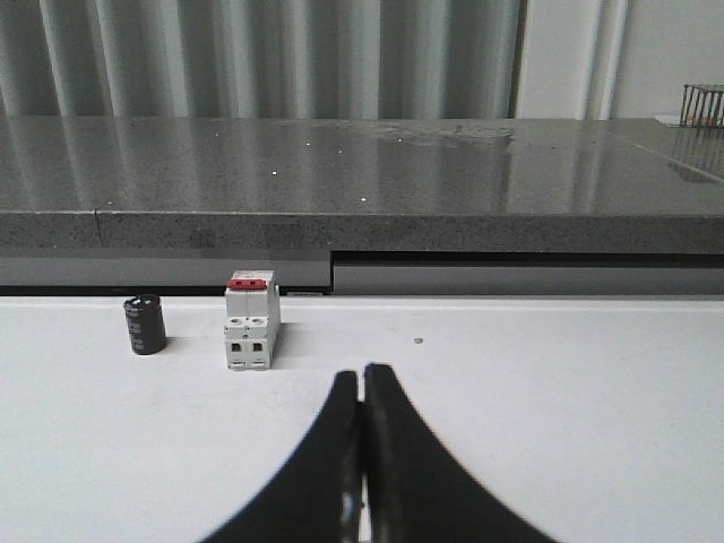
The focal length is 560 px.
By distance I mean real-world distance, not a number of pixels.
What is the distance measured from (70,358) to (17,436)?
0.329 feet

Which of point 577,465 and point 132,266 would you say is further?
point 132,266

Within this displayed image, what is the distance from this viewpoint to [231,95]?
109.0 cm

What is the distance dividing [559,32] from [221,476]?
0.94m

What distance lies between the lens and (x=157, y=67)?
1.07 metres

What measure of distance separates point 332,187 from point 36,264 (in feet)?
1.05

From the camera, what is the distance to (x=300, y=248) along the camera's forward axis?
1.841 ft

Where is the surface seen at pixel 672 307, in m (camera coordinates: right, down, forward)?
(0.319, 0.049, 0.570)

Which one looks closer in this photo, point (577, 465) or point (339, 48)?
point (577, 465)

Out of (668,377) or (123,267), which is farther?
(123,267)

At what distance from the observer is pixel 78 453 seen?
1.270 feet

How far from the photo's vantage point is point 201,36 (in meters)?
1.05

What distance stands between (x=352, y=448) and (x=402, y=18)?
105.8cm

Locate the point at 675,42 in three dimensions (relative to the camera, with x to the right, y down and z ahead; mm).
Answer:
(567, -386, 1003)

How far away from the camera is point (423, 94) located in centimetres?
107.6

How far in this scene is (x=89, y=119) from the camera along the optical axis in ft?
3.50

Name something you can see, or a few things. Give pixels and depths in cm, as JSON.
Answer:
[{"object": "breaker", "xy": [250, 319], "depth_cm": 46.3}, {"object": "cylinder", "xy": [145, 324], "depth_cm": 48.1}]

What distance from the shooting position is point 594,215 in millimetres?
541
